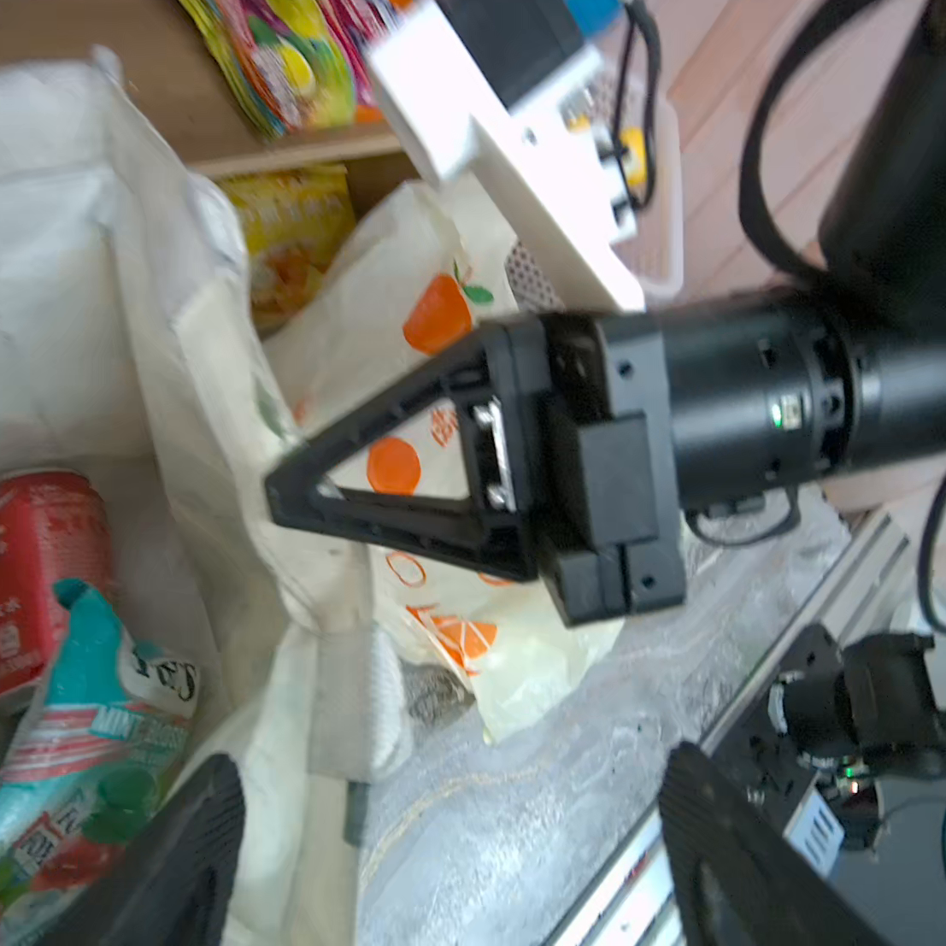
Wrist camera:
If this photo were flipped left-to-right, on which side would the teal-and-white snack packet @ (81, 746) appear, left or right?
right
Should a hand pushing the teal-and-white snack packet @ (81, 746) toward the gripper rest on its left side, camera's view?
yes
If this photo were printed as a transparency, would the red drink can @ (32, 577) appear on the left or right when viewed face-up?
left
